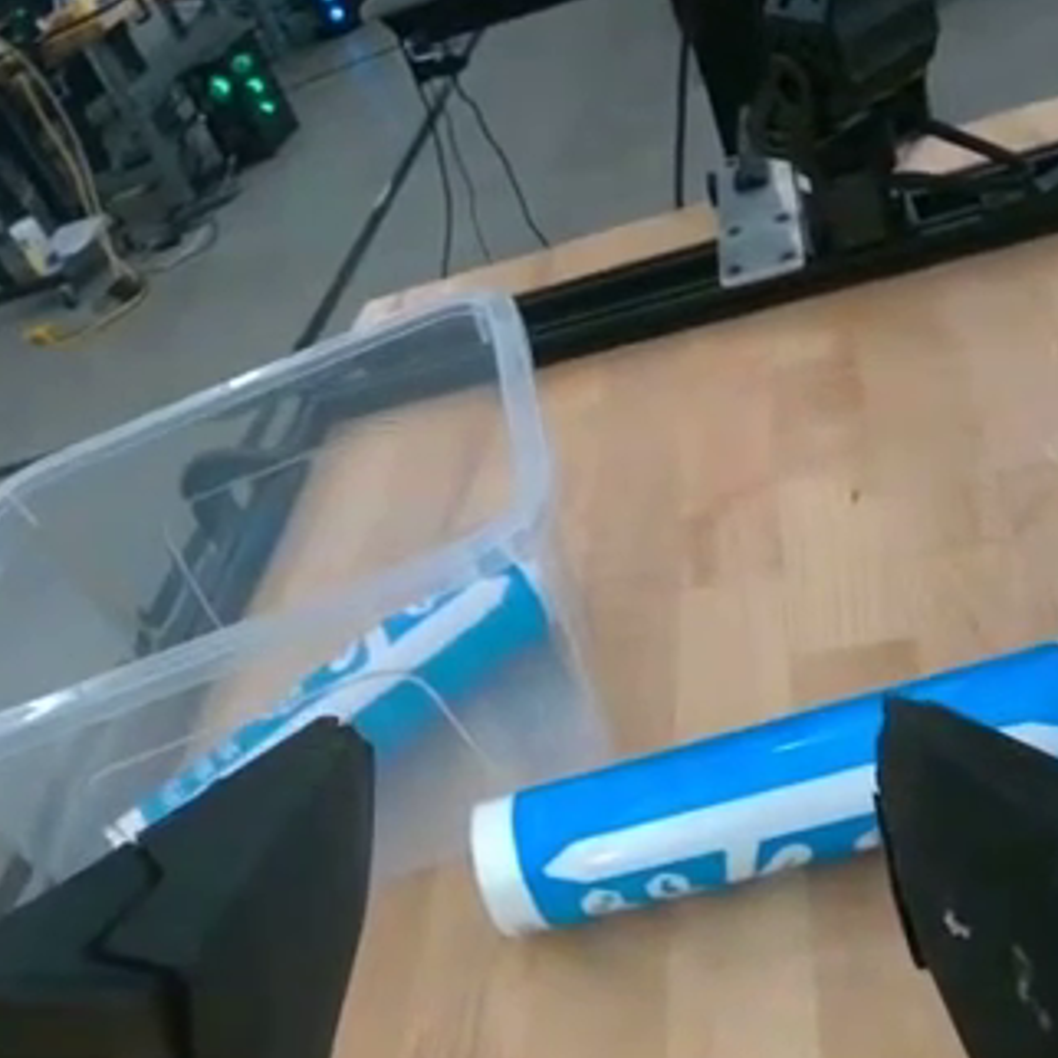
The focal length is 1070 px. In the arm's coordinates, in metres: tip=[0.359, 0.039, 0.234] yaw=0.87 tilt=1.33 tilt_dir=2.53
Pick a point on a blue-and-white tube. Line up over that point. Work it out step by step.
Blue-and-white tube: pixel (731, 809)
Spot straight below the gripper: below the image
Error right in the image ≈ -0.011 m
Error up in the image ≈ 0.153 m
Image right, in the arm's axes = (cos(yaw), sin(yaw)) = (cos(0.87), sin(0.87)) = (0.645, 0.764)
Image up, in the arm's axes = (-sin(yaw), cos(yaw)) = (-0.764, 0.645)
Move = error right × image right + error up × image up = -0.011 × (0.645, 0.764) + 0.153 × (-0.764, 0.645) = (-0.124, 0.090) m
New position = tip + move = (0.359, 0.039) + (-0.124, 0.090) = (0.235, 0.129) m
Distance to move = √((-0.124)² + 0.090²) = 0.153 m
Lined up before moving (within 0.02 m)? 0.153 ≥ 0.02, so no
